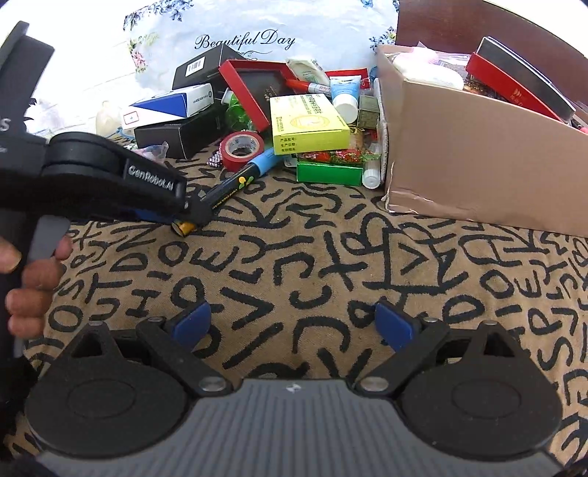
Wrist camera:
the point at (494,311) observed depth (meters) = 0.14
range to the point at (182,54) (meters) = 0.37
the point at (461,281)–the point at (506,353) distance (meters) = 0.11
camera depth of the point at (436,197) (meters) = 0.21
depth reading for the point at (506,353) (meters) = 0.06
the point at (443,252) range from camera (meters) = 0.18
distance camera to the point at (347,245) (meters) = 0.19
